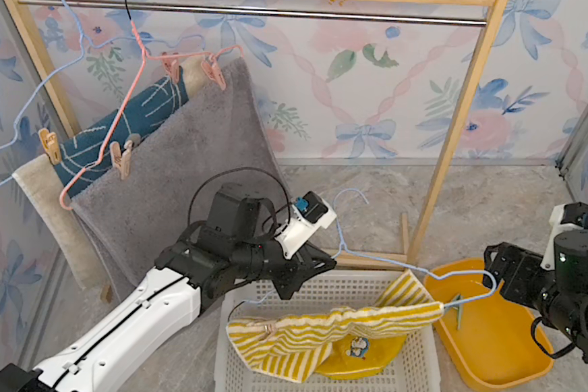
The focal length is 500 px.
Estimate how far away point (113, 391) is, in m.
0.48
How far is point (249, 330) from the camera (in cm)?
76.4
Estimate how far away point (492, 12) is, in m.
0.58
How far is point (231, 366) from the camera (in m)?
0.84
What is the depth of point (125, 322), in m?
0.51
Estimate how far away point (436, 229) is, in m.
1.12
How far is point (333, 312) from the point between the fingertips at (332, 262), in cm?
8.4
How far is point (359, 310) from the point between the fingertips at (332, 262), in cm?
9.4
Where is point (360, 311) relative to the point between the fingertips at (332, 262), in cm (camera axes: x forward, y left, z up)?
-6.4, -3.5, -6.4
